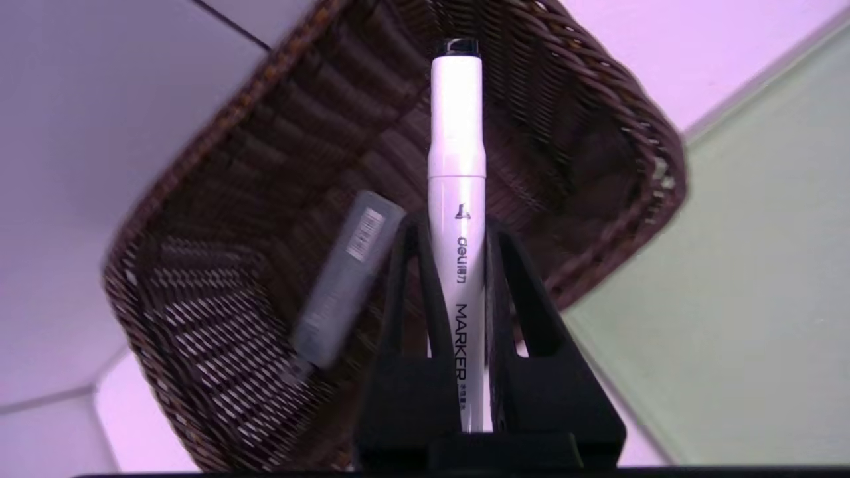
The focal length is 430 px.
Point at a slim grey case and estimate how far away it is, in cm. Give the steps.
Position in the image: (345, 282)
Edge pixels: (295, 383), (385, 199)
Size in the image = sqrt((385 - 295)^2 + (383 - 199)^2) = 205 px
Actual size: about 14.8 cm
Distance = focal length * actual size / size in the image = 430 * 14.8 / 205 = 31.0 cm
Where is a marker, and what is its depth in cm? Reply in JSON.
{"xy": [457, 153], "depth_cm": 11.8}
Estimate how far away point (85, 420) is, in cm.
41.3
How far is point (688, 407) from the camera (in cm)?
24.2
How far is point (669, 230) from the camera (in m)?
0.253
